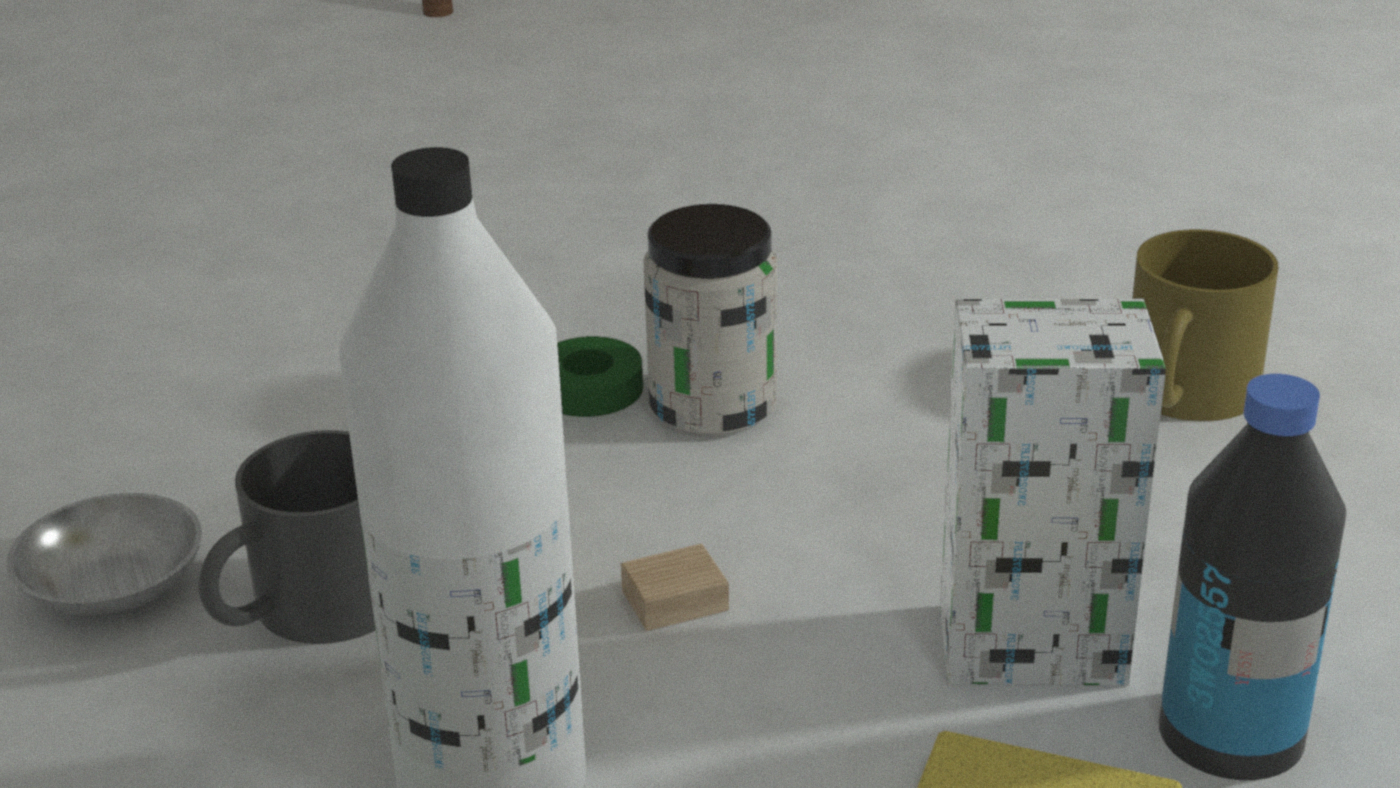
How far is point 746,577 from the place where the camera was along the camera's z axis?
41.02 inches

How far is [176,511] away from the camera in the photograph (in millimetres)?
1067

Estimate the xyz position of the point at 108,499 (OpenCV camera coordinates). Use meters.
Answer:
(-0.325, 0.058, 1.075)

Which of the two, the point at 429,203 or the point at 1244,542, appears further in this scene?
the point at 1244,542

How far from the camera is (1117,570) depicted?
3.026 ft

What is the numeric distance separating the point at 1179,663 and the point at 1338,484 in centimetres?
26.5

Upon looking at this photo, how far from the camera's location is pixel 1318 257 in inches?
52.94

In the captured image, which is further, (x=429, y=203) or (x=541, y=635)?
(x=541, y=635)

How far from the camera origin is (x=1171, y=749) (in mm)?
916

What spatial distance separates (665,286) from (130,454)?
1.102ft

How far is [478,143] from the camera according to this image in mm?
1544

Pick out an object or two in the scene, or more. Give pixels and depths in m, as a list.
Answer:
- mug (297,549): 0.971 m
- box (1048,489): 0.901 m

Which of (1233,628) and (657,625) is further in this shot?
(657,625)

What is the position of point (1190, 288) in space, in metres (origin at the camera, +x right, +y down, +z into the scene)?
(0.282, -0.061, 1.126)

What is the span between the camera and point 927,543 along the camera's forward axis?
106.5 centimetres

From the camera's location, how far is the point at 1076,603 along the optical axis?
93.3 centimetres

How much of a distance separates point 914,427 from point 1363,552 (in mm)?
265

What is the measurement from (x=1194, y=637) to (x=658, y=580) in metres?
0.277
